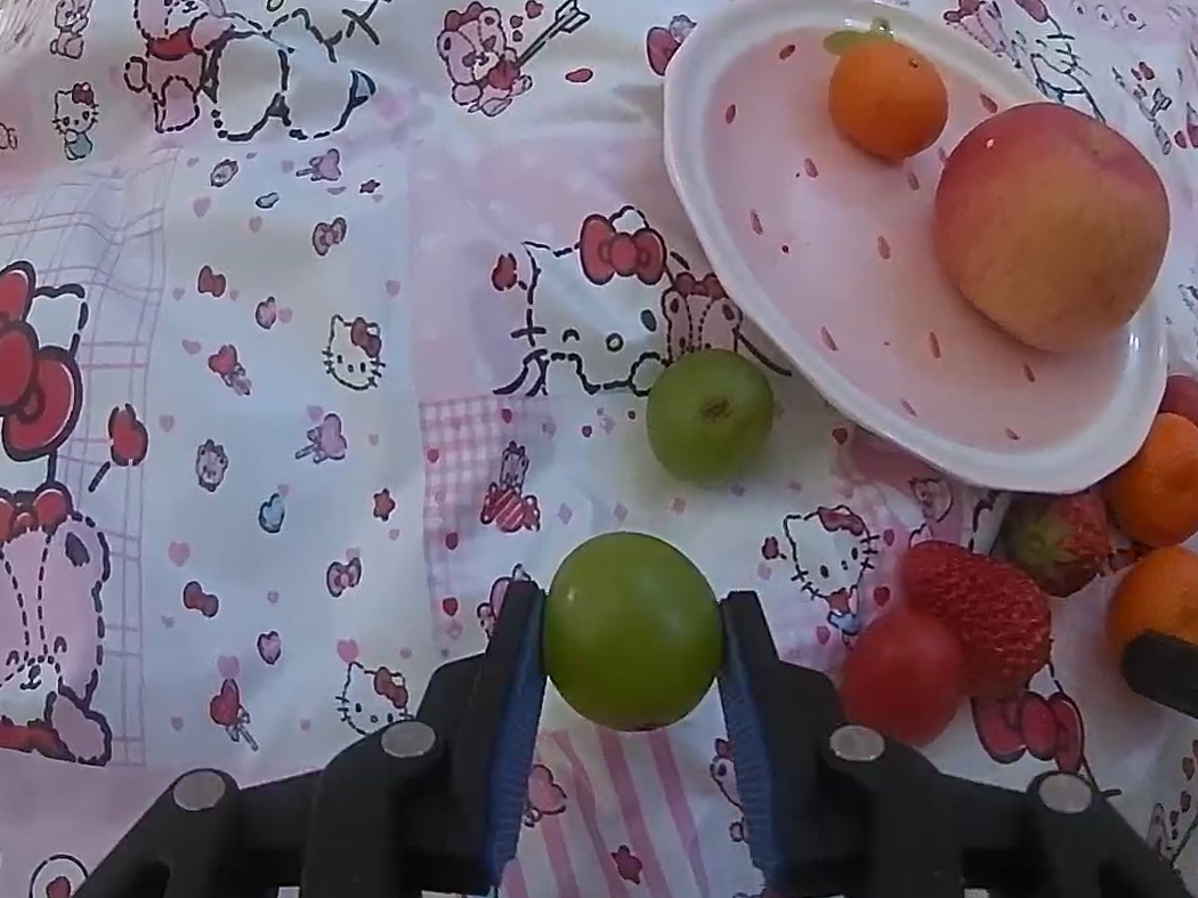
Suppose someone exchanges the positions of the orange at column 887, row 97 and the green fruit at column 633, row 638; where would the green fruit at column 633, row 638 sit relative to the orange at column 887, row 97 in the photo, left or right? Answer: Right
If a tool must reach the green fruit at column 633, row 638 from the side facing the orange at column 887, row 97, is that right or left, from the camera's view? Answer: Right
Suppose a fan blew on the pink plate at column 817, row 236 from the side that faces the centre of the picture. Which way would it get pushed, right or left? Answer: Right
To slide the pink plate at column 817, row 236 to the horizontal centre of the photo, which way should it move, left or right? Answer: Left
